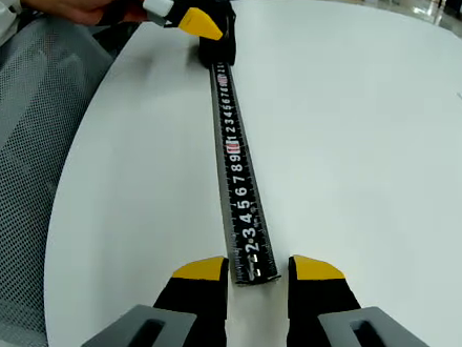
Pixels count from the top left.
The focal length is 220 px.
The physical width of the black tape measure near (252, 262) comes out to 1 in.
